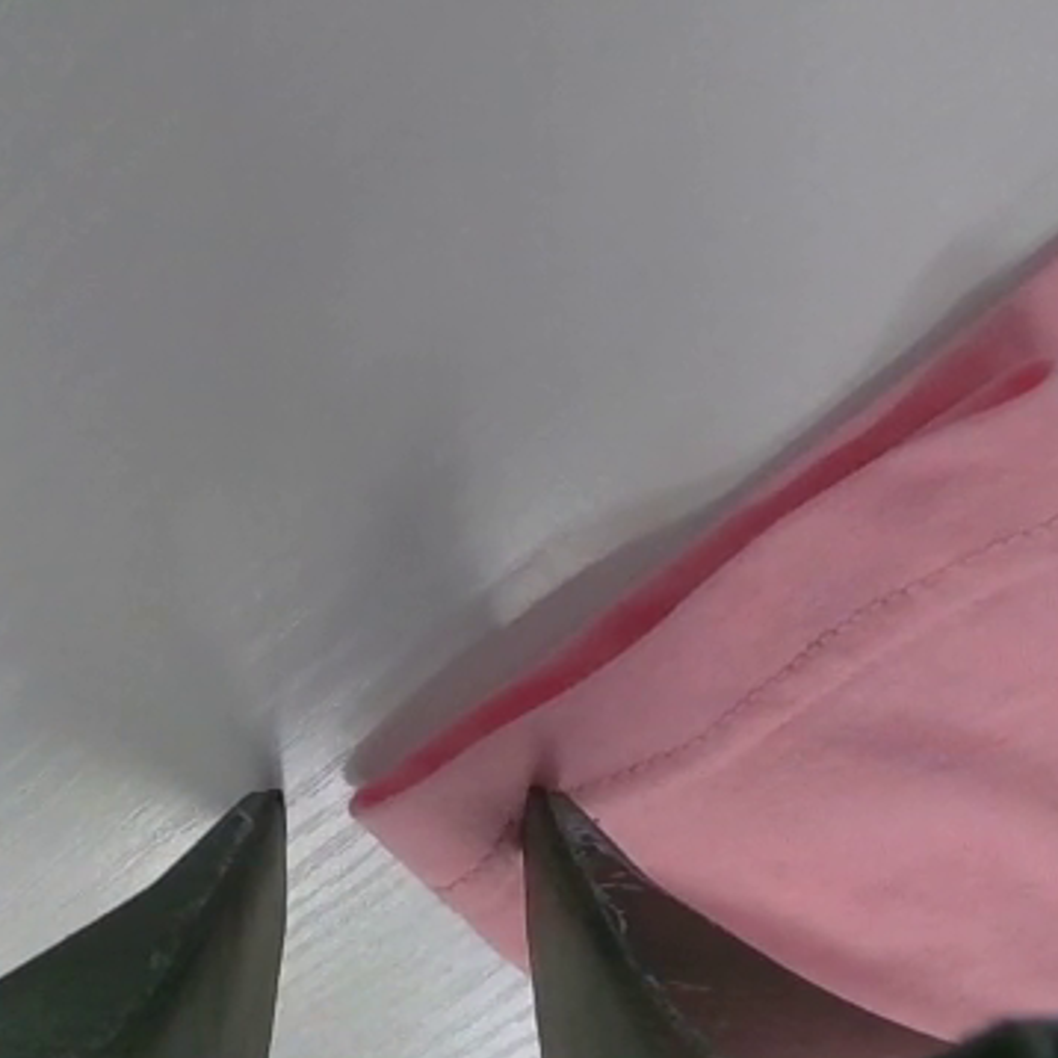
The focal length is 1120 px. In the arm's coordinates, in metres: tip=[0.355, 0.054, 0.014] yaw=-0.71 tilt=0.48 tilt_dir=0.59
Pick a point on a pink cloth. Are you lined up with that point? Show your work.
Pink cloth: pixel (979, 722)
Going straight down, the gripper lands at: (395, 826)
Error right in the image: about 0.078 m
Error up in the image: about 0.012 m
Image right, in the arm's axes = (cos(yaw), sin(yaw)) = (cos(-0.71), sin(-0.71)) = (0.758, -0.652)
Image up, in the arm's axes = (-sin(yaw), cos(yaw)) = (0.652, 0.758)
Move = error right * image right + error up * image up = 0.078 * (0.758, -0.652) + 0.012 * (0.652, 0.758) = (0.067, -0.042) m
Goal = tip + move = (0.355, 0.054) + (0.067, -0.042) = (0.422, 0.012) m
Length of the move = sqrt(0.067^2 + (-0.042)^2) = 0.079 m
Lined up (within 0.02 m)? 0.079 >= 0.02, so no
